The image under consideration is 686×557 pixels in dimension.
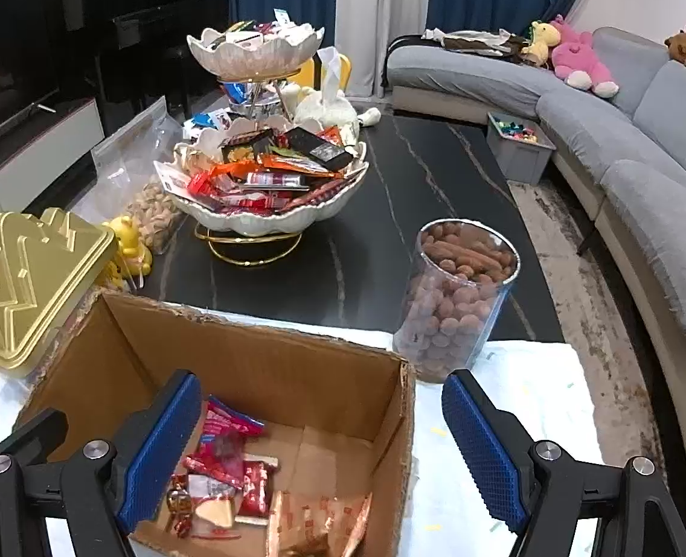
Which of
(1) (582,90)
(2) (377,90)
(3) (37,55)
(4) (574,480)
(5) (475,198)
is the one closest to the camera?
(4) (574,480)

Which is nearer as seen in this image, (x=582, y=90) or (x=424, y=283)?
(x=424, y=283)

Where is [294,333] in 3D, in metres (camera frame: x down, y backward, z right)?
(0.034, -0.228, -0.030)

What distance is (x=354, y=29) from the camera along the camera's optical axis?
6.496 ft

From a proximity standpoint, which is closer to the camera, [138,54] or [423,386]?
[423,386]

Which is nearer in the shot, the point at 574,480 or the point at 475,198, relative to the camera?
the point at 574,480

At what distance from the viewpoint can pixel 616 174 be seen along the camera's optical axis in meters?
0.887

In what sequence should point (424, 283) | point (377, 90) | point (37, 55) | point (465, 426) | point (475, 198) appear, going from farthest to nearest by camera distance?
1. point (377, 90)
2. point (37, 55)
3. point (475, 198)
4. point (424, 283)
5. point (465, 426)

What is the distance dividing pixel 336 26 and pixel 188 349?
238.0 cm

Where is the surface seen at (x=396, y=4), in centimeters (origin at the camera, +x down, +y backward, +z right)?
(-176.4, -191.6, 37.4)

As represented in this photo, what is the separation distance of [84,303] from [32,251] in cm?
8.2

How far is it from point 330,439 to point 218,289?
0.804 ft

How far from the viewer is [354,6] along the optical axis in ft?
6.145

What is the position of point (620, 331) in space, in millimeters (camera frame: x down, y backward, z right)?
(170, -934, 883)

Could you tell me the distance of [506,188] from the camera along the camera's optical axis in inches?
26.96

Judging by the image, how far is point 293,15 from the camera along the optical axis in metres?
1.945

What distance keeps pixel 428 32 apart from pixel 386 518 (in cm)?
218.8

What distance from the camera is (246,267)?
489 millimetres

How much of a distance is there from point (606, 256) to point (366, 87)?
1806mm

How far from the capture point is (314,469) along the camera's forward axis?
293mm

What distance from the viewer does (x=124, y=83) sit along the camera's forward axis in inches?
54.63

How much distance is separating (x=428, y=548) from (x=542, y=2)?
2.801 metres

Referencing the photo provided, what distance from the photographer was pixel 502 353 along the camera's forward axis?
39.9cm
